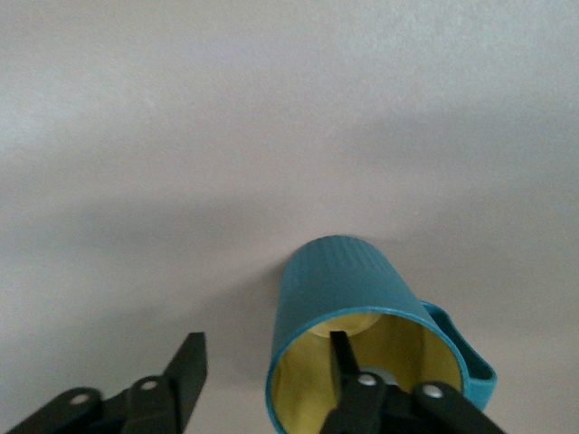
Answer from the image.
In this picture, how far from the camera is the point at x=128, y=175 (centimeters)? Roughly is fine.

20 centimeters.

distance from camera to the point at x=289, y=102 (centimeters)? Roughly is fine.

20 centimeters.

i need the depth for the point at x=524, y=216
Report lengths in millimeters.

211 millimeters.

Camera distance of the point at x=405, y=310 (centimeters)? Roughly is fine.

13 centimeters.

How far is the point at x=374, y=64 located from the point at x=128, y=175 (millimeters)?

154 millimeters.

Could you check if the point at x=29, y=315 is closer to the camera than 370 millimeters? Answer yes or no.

Yes.

